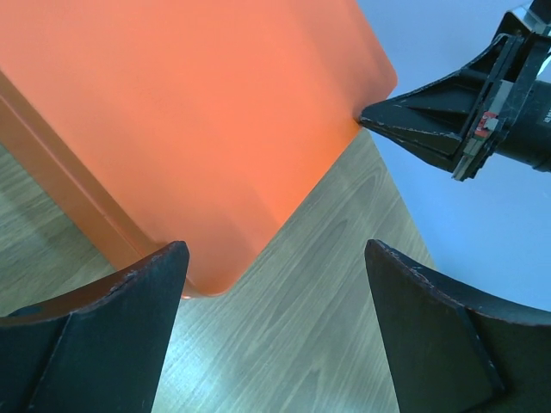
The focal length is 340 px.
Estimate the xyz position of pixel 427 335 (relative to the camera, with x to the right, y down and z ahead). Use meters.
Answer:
(0.039, 0.033, 0.088)

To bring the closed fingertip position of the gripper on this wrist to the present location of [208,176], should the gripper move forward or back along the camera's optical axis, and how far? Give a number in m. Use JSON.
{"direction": "forward", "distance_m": 0.023}

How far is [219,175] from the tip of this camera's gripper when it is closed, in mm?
53

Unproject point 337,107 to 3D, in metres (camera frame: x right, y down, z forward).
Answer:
(0.047, -0.080, 0.264)

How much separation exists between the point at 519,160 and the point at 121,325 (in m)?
0.28

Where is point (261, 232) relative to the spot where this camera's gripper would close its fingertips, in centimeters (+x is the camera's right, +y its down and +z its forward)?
(-0.8, -0.5, 3.6)

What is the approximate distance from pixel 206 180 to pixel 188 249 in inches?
1.44

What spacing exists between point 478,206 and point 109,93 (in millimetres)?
503

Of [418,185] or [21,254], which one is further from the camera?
[418,185]

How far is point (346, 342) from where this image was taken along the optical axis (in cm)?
33.3

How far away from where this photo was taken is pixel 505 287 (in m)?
0.54

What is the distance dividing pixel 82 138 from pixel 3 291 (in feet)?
0.31

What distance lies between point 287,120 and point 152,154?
0.315ft

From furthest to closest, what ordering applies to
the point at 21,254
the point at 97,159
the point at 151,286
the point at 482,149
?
the point at 482,149
the point at 21,254
the point at 97,159
the point at 151,286

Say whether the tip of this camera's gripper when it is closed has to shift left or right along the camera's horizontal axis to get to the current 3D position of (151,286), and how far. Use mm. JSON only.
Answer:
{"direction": "left", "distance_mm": 40}

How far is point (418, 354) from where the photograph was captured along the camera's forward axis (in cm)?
9.4

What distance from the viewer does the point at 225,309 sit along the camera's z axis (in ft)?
0.82

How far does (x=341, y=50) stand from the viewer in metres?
0.29

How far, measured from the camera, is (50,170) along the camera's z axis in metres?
0.16

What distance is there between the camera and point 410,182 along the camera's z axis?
52.1 centimetres

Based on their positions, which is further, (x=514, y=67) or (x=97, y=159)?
(x=514, y=67)

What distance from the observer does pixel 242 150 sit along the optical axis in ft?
0.62

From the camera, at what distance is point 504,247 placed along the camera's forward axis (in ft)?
1.64

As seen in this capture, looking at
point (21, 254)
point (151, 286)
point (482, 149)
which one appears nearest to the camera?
point (151, 286)

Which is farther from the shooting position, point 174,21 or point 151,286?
point 174,21

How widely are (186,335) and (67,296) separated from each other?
15.0cm

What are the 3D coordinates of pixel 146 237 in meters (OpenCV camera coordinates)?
(-0.058, 0.012, 0.147)
